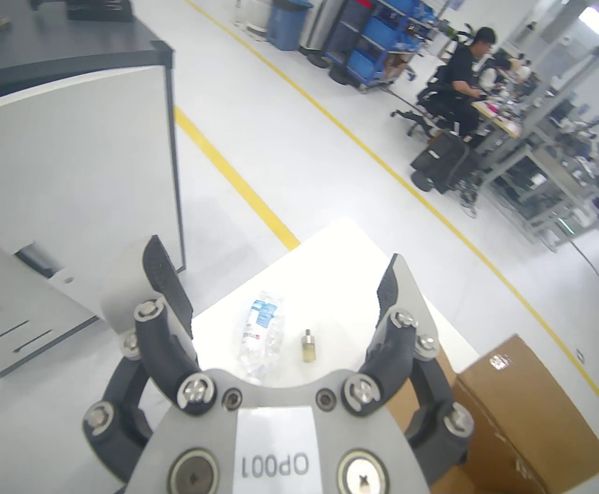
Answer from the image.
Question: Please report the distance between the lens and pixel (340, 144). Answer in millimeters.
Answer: About 2112 mm

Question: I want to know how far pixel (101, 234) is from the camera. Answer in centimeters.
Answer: About 49.9 cm

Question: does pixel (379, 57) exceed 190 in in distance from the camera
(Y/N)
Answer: N

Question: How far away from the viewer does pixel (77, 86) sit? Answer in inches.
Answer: About 10.6 in

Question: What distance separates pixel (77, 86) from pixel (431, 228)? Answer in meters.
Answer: About 2.269 m

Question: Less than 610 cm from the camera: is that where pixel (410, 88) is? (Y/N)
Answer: Y

